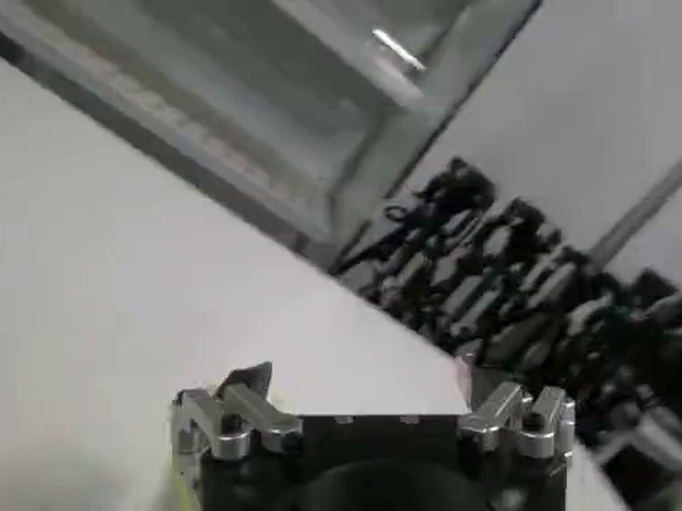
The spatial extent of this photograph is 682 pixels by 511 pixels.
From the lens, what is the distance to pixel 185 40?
125.4 cm

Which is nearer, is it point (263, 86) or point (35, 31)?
point (35, 31)

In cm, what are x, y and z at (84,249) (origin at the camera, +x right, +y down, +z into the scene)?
(-21.3, -0.5, 37.7)

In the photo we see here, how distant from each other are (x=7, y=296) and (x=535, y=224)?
50.67 inches

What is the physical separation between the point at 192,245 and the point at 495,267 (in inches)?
42.57

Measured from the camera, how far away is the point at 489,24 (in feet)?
3.319

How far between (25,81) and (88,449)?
492mm

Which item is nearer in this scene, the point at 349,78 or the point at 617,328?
the point at 349,78

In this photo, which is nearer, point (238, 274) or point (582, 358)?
point (238, 274)

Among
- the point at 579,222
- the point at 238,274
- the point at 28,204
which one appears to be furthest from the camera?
the point at 579,222

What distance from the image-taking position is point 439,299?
135.1 cm

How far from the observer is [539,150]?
1.706 meters

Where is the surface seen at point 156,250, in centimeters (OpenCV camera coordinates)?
(-17.9, -0.5, 44.4)

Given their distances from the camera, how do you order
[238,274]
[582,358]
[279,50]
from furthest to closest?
[582,358] > [279,50] > [238,274]

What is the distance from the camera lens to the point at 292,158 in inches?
54.92

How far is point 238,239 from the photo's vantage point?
57.7cm

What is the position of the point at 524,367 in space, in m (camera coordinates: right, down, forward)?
(0.587, 0.358, 1.460)

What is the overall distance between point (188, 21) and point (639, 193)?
1742 millimetres

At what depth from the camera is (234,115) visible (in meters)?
1.334

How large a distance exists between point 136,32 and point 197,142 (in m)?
0.482

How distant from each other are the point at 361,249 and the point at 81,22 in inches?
39.16

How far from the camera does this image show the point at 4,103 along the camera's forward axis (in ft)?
1.558

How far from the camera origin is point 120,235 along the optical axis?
1.398 feet
